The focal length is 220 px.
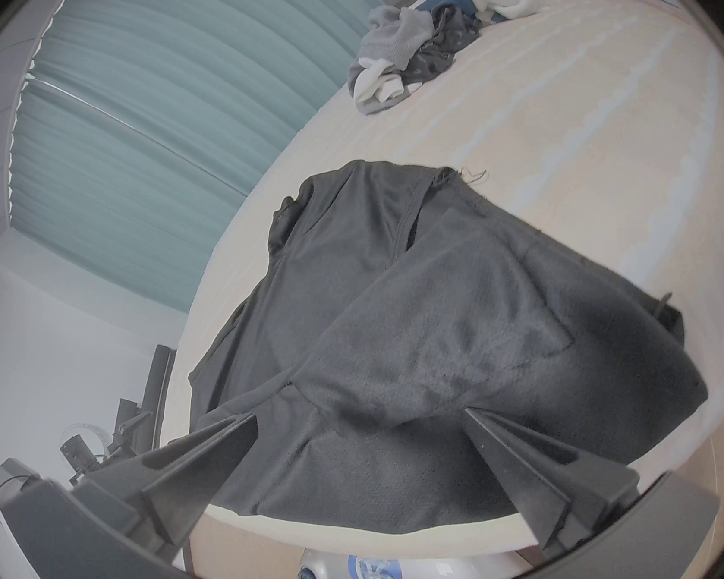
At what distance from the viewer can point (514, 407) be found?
75mm

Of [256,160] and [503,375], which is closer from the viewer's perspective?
[503,375]

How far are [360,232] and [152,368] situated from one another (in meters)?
2.605

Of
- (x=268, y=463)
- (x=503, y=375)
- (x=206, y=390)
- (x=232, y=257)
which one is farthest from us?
(x=232, y=257)

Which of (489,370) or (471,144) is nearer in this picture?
(489,370)

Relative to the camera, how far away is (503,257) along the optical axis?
104 millimetres

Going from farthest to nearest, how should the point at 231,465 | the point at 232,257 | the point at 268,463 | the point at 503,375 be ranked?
the point at 232,257
the point at 268,463
the point at 503,375
the point at 231,465

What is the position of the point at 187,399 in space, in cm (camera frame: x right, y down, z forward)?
(-44.7, 27.7, 43.7)

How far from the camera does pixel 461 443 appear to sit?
0.082 m

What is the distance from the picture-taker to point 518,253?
101mm

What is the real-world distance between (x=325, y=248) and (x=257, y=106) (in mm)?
1580

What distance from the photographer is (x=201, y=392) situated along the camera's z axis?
0.335 meters

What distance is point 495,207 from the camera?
123mm

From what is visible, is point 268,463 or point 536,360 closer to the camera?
point 536,360

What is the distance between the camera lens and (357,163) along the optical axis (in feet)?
0.830

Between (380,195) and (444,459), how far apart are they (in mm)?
203

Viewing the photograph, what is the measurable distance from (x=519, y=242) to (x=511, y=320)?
0.042 meters

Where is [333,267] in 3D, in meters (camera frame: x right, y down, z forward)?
(-0.026, -0.020, 0.206)

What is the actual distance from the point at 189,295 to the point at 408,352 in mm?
2768

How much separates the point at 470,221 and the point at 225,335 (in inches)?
15.51

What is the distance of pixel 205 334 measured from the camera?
51.1 centimetres

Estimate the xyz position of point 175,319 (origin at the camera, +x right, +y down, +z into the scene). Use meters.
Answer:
(-2.152, 0.323, 2.082)

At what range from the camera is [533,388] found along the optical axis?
2.88 inches
